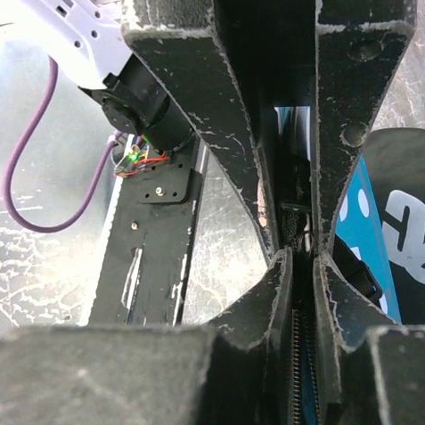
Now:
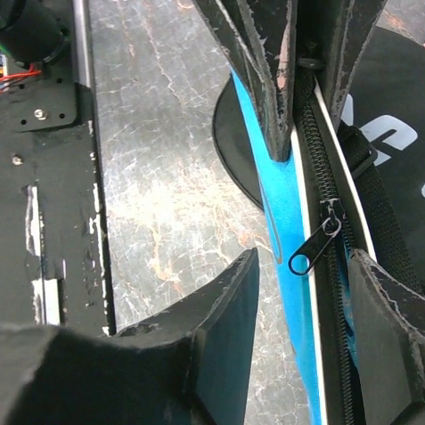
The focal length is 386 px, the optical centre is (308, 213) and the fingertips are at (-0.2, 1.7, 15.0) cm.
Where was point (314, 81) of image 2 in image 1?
[304, 221]
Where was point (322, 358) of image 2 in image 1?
out of view
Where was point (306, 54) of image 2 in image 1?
[292, 200]
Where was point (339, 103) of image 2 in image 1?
[326, 244]
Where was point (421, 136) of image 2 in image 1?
out of view
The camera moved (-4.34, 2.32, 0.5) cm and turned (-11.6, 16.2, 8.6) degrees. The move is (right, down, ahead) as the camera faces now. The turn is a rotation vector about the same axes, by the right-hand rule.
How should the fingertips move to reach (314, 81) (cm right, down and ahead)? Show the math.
Same point in image 1: (304, 221)
Lens distortion: small
With the camera's turn undone = (304, 221) rotated by (11.6, -16.2, -8.6) degrees = (186, 150)
Disparity in x = 186 - 314 = -128 px
Pixels from centre = 186 - 308 = -122 px
Depth = (focal length · move right - pixels from centre · move ahead) / disparity = (386 · (-4.34) - (-122) · 0.5) / (-128) = (-1675.24 - (-61)) / (-128) = -1614.24 / (-128) = 12.6 cm
Right of the camera = (x - centre x) · depth / focal length = (314 - 308) · 12.6 / 386 = 0.2 cm
Down from the camera = (y - centre y) · depth / focal length = (81 - 213) · 12.6 / 386 = -4.3 cm
Offset = (right, down, depth) - fingertips = (0.2, -4.3, 12.6) - (-0.2, 1.7, 15.0) = (0.4, -6.0, -2.4) cm
Is that point where the fingertips would close? no
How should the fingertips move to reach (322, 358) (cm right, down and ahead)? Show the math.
Same point in image 1: out of view, so can't triangulate
Depth by eye ≈ 14.0 cm
Right of the camera = (x - centre x) · depth / focal length = (322 - 308) · 14.0 / 386 = 0.5 cm
Down from the camera = (y - centre y) · depth / focal length = (358 - 213) · 14.0 / 386 = 5.3 cm
Offset = (right, down, depth) - fingertips = (0.5, 5.3, 14.0) - (-0.2, 1.7, 15.0) = (0.7, 3.6, -1.0) cm
Is that point where the fingertips would close? maybe
